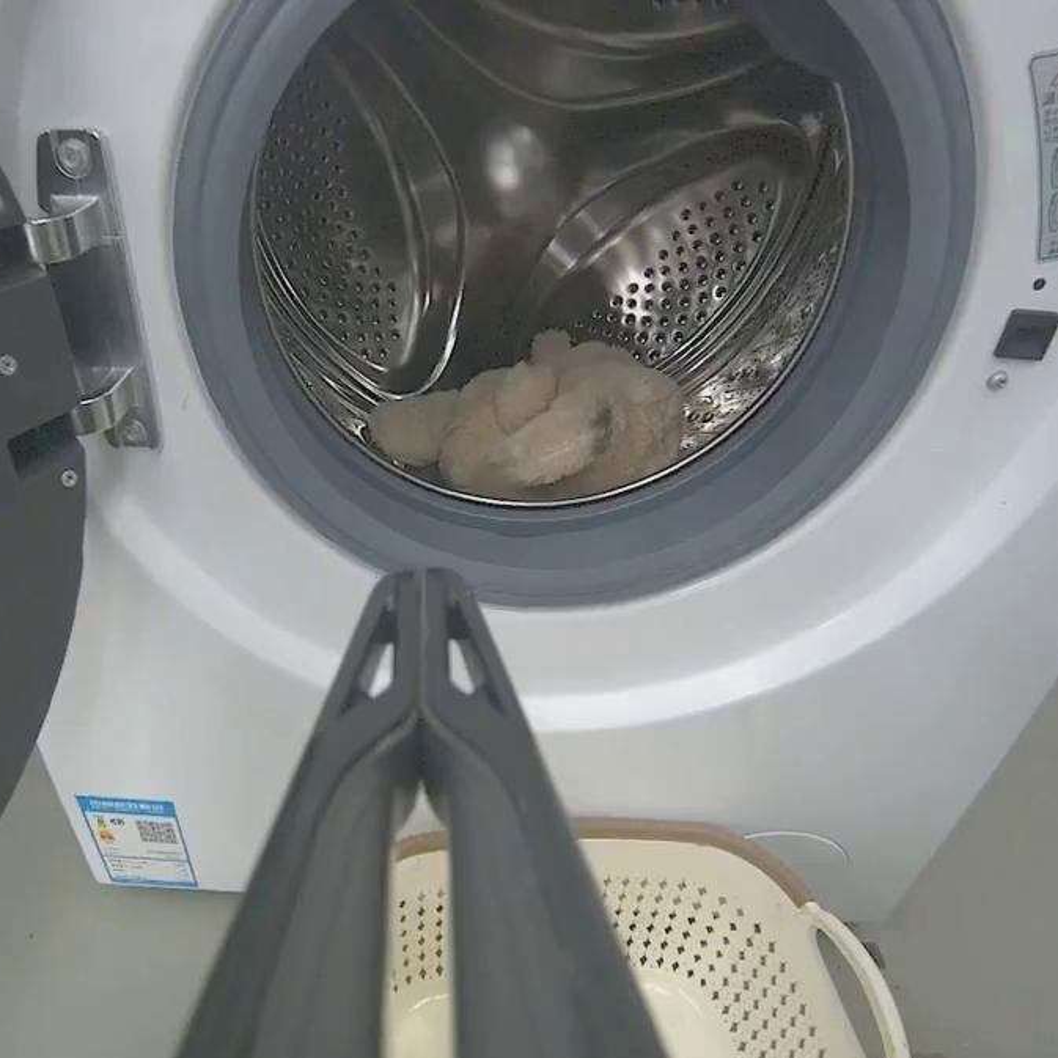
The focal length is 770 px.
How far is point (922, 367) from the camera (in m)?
0.339
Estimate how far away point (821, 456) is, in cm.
37.0
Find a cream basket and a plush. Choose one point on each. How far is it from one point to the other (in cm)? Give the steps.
Cream basket: at (714, 917), depth ≈ 51.6 cm
Plush: at (560, 426), depth ≈ 50.7 cm
Offset in the image plane ≈ 34.9 cm
Depth offset = 51.6 - 50.7 = 0.9 cm
Distance = sqrt(offset in the image plane^2 + depth offset^2) = sqrt(34.9^2 + 0.9^2) = 34.9 cm
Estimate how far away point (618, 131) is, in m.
0.611
